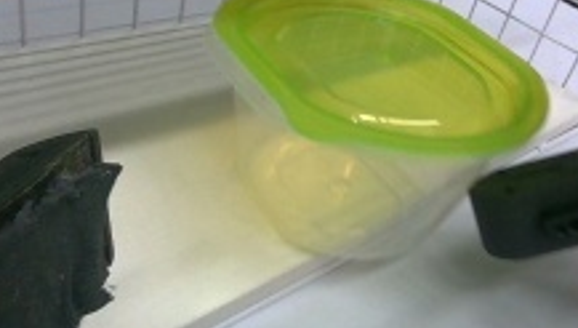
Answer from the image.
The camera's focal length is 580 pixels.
The distance from the camera to the spot at pixel (544, 276) is 22.8 cm.
Of the spot at pixel (35, 38) and the spot at pixel (17, 180), the one with the larger depth is the spot at pixel (35, 38).
The estimated depth of the spot at pixel (254, 225) from the camera is 20.0 cm.
